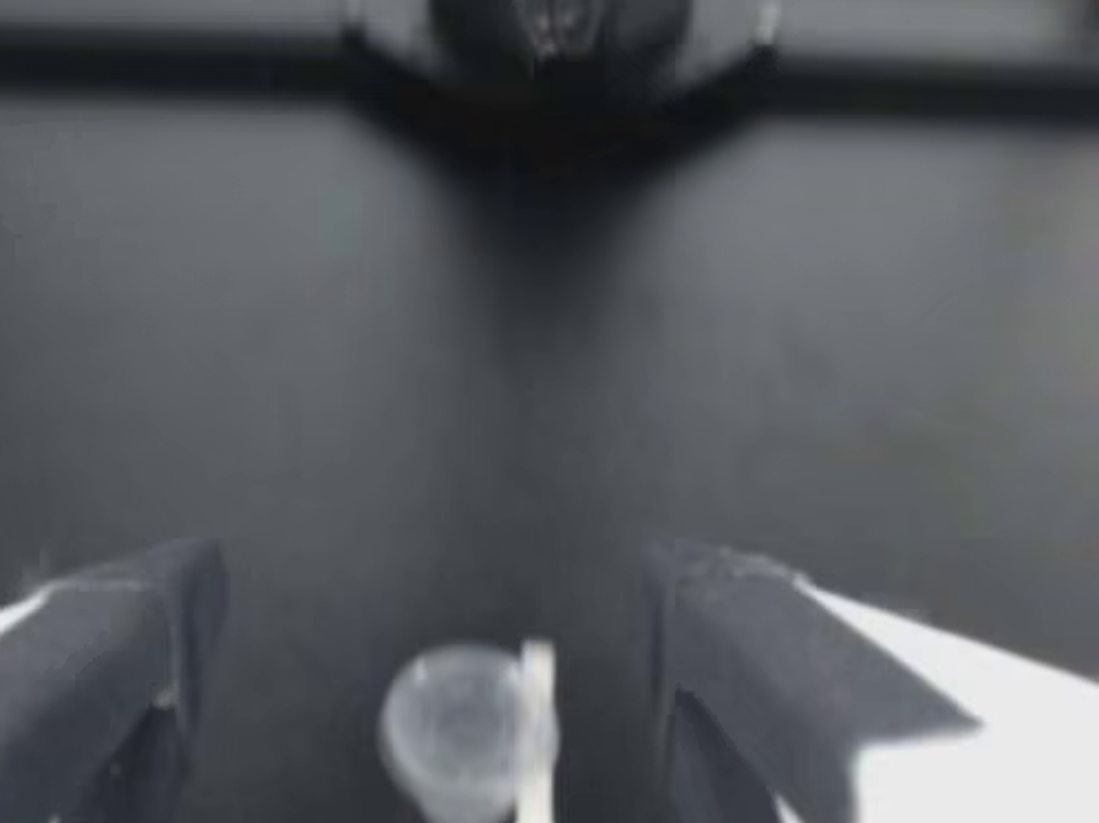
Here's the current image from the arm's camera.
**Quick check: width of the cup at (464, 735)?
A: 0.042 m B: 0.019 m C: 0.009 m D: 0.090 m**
A

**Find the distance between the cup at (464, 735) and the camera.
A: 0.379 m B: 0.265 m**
A

